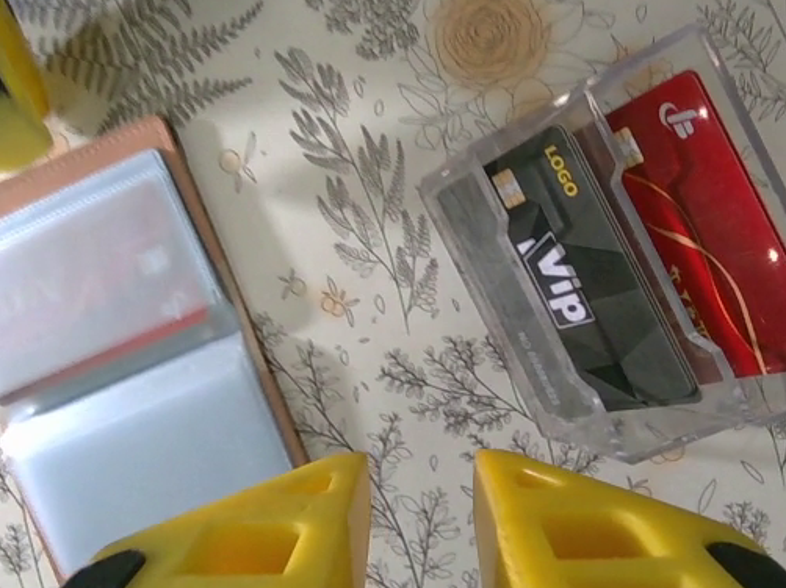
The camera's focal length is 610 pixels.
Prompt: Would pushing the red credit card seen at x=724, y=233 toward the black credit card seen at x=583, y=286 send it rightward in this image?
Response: No.

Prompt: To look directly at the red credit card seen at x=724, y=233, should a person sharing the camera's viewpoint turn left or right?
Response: Right.

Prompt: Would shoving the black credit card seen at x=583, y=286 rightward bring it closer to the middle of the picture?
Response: No.

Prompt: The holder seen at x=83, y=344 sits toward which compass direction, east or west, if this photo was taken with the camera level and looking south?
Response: East.

